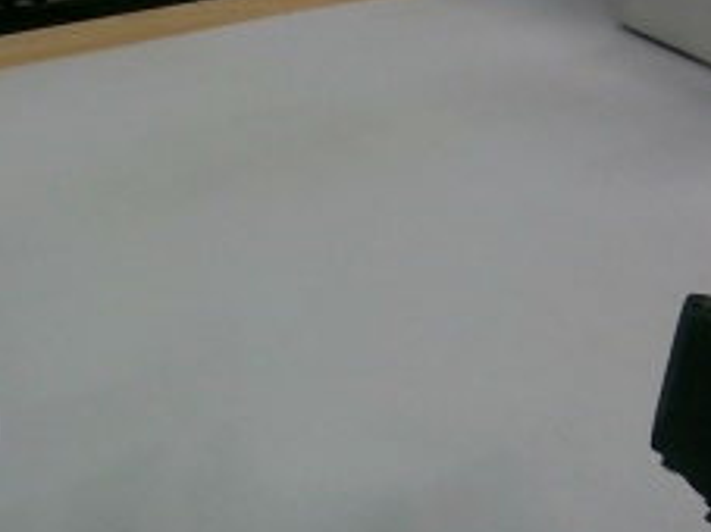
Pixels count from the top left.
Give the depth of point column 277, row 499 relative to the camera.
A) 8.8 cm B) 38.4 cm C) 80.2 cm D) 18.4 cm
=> D) 18.4 cm
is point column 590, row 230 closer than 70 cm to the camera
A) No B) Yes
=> B) Yes
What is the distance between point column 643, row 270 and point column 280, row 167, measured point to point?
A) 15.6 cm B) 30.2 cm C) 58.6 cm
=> A) 15.6 cm
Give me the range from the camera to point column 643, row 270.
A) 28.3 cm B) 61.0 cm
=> A) 28.3 cm
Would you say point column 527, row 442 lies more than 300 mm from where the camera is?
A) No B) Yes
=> A) No
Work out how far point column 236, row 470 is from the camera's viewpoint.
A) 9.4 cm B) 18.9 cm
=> B) 18.9 cm
